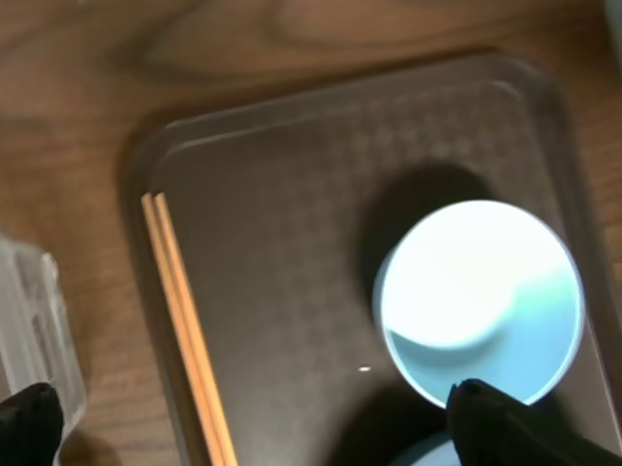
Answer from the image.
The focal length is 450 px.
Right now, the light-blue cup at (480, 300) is 25.1 centimeters from the gripper tips.
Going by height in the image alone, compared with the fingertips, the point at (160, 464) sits lower.
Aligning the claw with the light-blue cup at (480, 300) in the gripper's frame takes 15.0 centimeters right and 9.0 centimeters down.
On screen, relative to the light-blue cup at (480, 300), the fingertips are lower.
